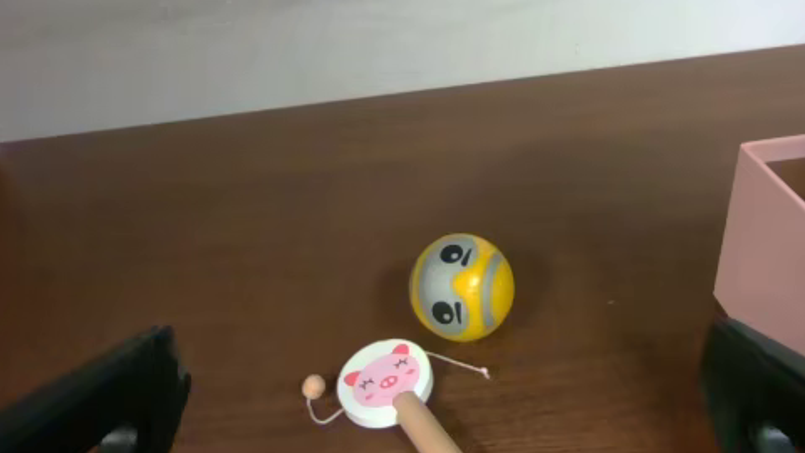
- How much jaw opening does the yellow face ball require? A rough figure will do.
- 0.06 m
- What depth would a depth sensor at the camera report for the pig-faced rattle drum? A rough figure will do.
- 0.28 m
